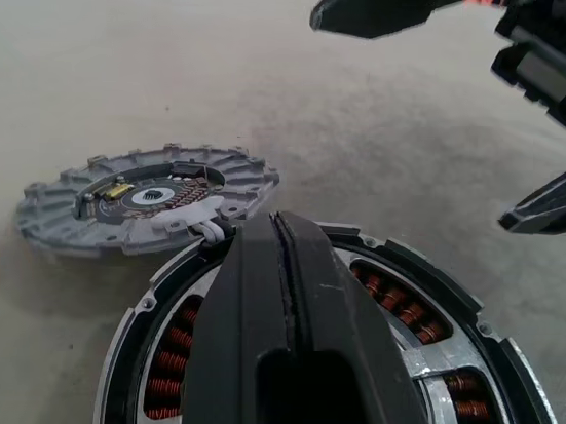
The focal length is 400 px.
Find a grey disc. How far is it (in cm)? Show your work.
Position in the image: (97, 212)
Opposite edges: (15, 222), (279, 178)
Span in the image = sqrt((279 - 15)**2 + (222 - 178)**2) = 268 px
Real span ~ 9.0 cm
Depth = focal length * real span / span in the image = 400 * 9.0 / 268 = 13.4 cm
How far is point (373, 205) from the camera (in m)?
0.166
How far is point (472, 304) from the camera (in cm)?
10.1
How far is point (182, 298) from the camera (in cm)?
9.7
